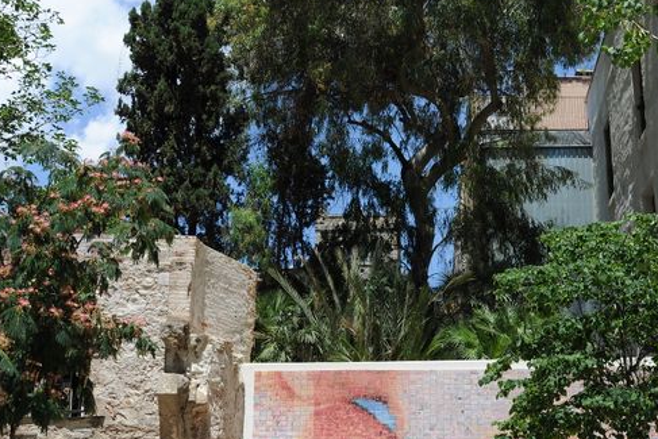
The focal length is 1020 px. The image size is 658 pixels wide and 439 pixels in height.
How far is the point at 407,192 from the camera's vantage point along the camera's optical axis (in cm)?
2529

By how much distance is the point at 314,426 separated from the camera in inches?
598

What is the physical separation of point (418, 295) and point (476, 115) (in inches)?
224

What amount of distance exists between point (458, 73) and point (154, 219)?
1457 cm

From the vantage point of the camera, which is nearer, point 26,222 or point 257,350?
point 26,222

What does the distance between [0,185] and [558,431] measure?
6.28 meters

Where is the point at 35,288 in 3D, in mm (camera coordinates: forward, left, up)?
(10570, 2928, -705)

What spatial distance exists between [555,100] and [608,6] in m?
16.8

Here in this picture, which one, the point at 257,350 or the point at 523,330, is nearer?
the point at 523,330

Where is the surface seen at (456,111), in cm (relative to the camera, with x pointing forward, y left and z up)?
(2489, -311, 263)

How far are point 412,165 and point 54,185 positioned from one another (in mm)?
15143

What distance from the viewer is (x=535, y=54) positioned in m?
23.6

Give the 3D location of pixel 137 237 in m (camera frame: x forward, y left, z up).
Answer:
(11.12, 2.02, -0.20)

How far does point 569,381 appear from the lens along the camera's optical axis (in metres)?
9.54

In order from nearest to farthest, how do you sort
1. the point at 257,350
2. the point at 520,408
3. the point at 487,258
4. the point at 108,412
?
the point at 520,408 → the point at 108,412 → the point at 257,350 → the point at 487,258

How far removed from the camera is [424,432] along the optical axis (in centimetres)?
1492

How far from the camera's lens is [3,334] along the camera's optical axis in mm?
10337

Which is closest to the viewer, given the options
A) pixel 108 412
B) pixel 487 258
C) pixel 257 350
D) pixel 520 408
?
pixel 520 408

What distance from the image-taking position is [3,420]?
33.7ft

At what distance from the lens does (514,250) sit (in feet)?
81.0

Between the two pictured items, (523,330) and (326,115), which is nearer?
(523,330)

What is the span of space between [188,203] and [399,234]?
5.92 m

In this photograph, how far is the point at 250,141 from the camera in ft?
91.7
